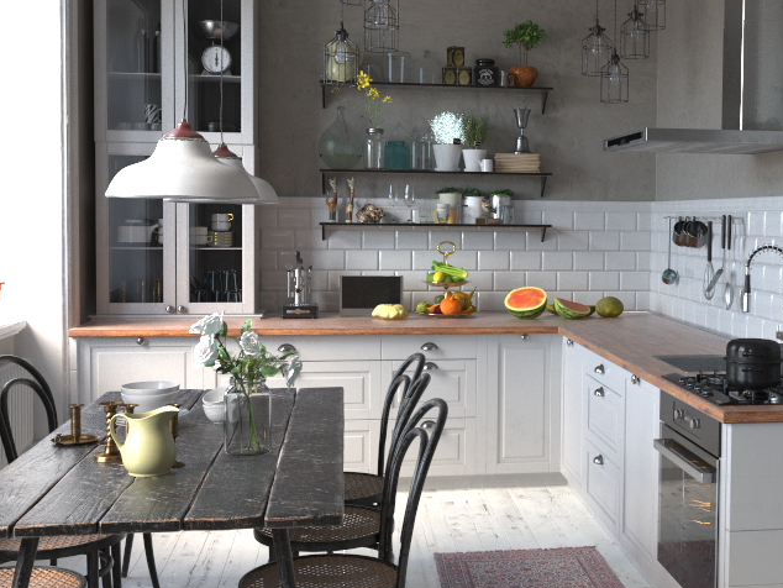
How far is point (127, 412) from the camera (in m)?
2.966
